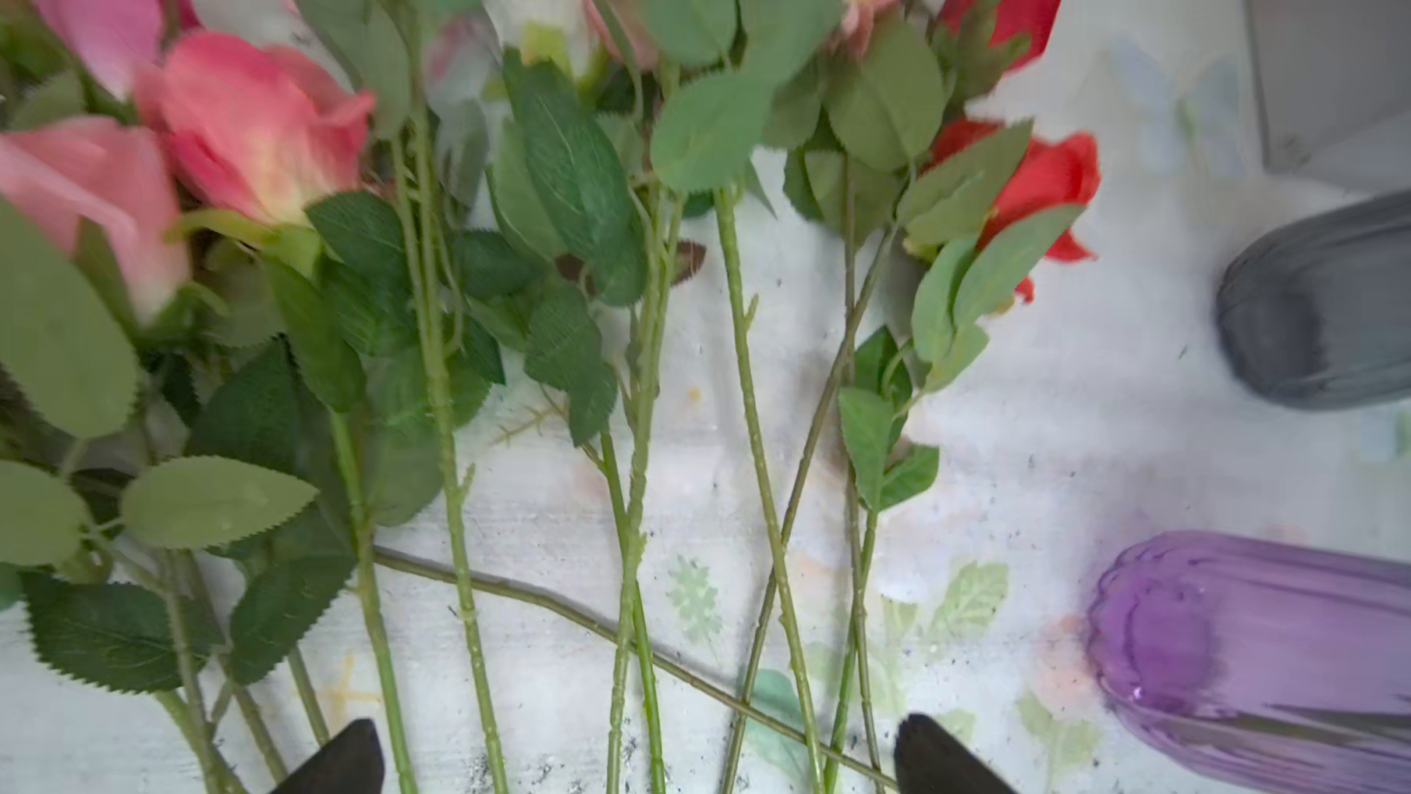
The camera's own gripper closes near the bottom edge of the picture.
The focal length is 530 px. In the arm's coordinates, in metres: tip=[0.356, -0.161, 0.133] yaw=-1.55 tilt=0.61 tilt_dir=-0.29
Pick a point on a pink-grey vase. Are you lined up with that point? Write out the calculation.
Pink-grey vase: pixel (1247, 639)
Going straight down, the gripper lands at: (585, 623)
Gap right in the picture ≈ 0.266 m
Gap up in the picture ≈ -0.010 m
Picture right, in the arm's axes = (cos(yaw), sin(yaw)) = (cos(-1.55), sin(-1.55)) = (0.021, -1.000)
Picture up, in the arm's axes = (-sin(yaw), cos(yaw)) = (1.000, 0.021)
Move = gap right × picture right + gap up × picture up = 0.266 × (0.021, -1.000) + (-0.010) × (1.000, 0.021) = (-0.004, -0.266) m
Target = tip + move = (0.356, -0.161) + (-0.004, -0.266) = (0.352, -0.427) m
Distance to move = √((-0.004)² + (-0.266)²) = 0.266 m
Lined up (within 0.02 m)? 0.266 ≥ 0.02, so no
